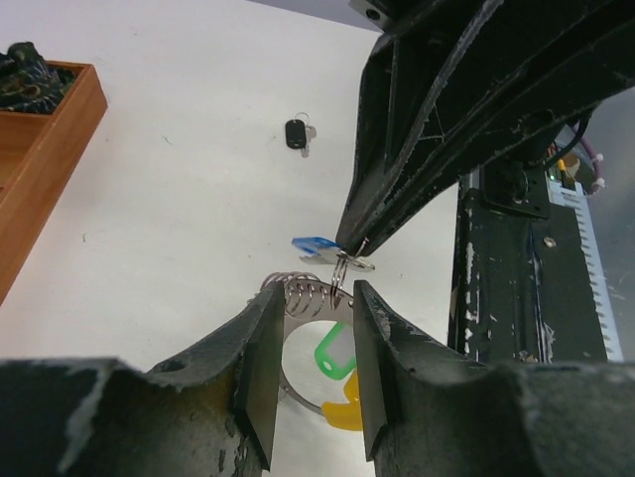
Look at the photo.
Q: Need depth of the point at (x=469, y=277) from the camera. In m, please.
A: Approximately 0.336 m.
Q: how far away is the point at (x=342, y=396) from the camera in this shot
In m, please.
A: It's roughly 0.265 m from the lens.
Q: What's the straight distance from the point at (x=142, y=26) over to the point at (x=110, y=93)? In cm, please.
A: It's about 16.8 cm.
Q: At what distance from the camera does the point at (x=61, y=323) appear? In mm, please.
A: I'd say 272 mm.
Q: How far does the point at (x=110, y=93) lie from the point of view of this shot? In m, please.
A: 0.439 m, roughly.
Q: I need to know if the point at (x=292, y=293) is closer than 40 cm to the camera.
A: Yes
